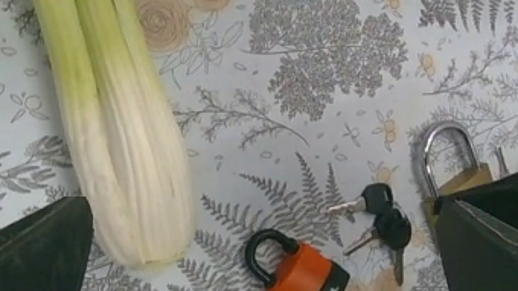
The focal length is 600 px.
the small key at (375, 200) separation from fingertips (cm): 29.2
gap fingertips the orange padlock at (306, 284) (cm): 24.5
the small brass padlock at (480, 169) depth (cm): 47.1
the small brass padlock at (480, 169) side relative to gripper (left/right): right
